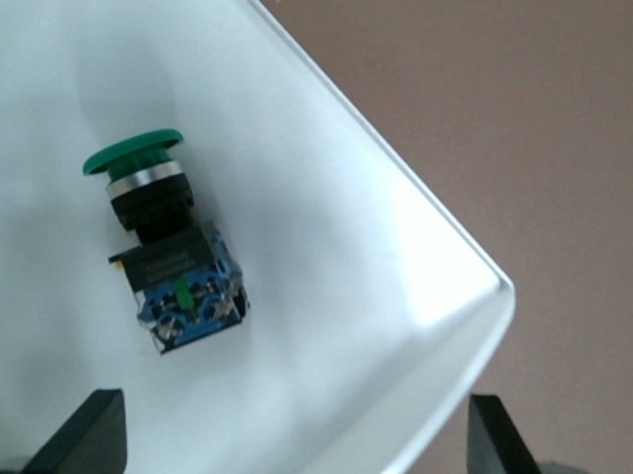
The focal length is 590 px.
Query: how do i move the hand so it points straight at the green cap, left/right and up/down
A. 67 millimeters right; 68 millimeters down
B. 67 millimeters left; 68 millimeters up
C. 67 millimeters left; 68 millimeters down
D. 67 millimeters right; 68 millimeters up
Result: B
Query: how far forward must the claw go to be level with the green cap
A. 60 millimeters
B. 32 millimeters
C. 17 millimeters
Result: A
